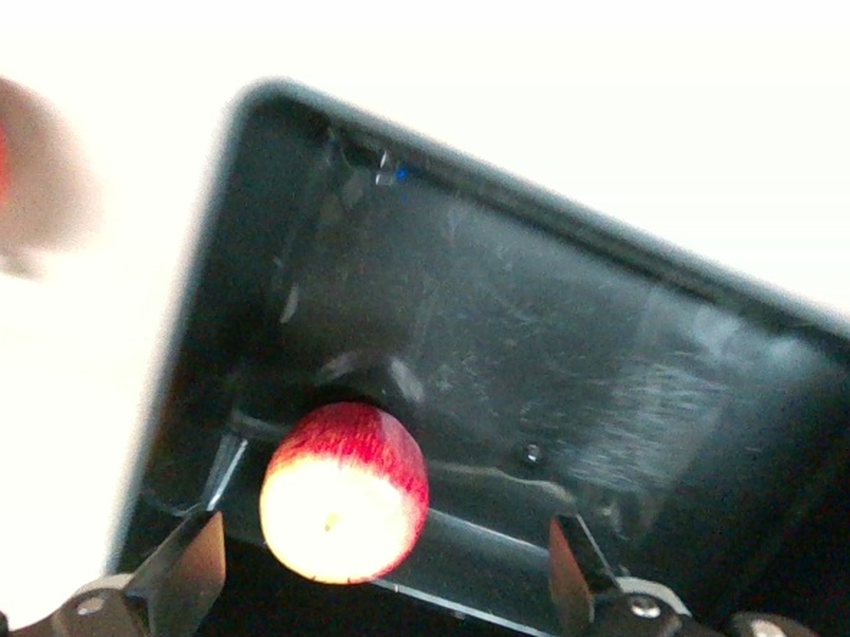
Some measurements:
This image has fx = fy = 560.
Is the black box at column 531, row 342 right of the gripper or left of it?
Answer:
Confirmed: right.
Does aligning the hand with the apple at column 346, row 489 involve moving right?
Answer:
No
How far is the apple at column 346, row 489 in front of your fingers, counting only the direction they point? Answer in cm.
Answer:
I'd say 5.9 cm.
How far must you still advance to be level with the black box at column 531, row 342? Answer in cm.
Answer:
Roughly 11.2 cm ahead of the tips.
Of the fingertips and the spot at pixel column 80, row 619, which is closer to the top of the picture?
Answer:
The fingertips are closer to the top edge than the spot at pixel column 80, row 619.
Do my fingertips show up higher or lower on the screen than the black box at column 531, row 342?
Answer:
In the photo, the fingertips appear lower than the black box at column 531, row 342.
